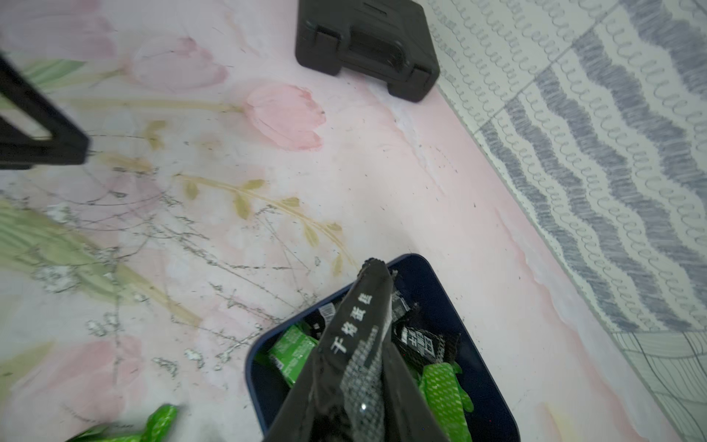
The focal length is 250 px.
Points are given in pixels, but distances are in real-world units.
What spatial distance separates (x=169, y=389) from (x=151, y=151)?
0.205 m

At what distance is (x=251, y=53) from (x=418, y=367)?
0.425 m

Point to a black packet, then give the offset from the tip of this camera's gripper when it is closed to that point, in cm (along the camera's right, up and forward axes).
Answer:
(363,305), offset (0.5, 1.9, 0.0)

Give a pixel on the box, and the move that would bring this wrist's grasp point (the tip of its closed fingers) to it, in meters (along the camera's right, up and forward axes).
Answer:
[458, 340], offset (0.107, -0.064, 0.150)

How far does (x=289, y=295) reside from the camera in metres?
0.247

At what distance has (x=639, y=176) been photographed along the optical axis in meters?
0.349

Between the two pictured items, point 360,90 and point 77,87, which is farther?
point 360,90

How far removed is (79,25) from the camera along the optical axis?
10.80 inches

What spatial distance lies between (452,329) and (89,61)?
0.464 m

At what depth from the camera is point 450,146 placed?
1.462 feet

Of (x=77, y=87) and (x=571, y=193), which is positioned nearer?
(x=77, y=87)

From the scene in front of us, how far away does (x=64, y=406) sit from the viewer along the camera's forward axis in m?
0.167

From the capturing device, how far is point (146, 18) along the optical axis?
1.017 ft

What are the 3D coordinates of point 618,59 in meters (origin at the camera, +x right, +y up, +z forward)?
(0.360, 0.197, 0.331)

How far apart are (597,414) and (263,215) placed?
501mm

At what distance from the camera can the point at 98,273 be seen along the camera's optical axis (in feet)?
0.654

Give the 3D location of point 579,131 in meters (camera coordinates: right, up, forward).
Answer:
(0.357, 0.124, 0.385)

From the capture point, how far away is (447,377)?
0.207m

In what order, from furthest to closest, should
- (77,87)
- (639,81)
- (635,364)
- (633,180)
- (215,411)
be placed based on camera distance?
(635,364) → (633,180) → (639,81) → (77,87) → (215,411)
